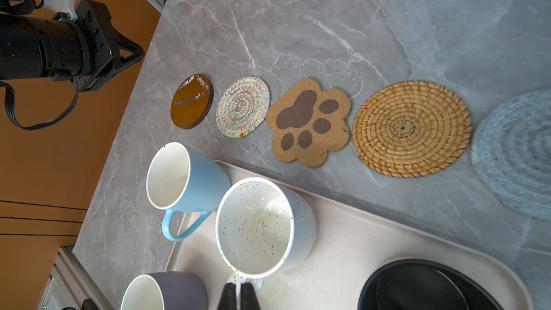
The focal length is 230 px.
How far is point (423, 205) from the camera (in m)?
0.234
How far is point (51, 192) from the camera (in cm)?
58.9
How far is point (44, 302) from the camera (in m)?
0.606
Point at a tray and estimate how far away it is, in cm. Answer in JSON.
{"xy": [308, 297], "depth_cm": 26.8}
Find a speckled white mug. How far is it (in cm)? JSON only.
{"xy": [265, 217], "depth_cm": 31.1}
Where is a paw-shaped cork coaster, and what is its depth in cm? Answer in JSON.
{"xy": [306, 117], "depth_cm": 32.3}
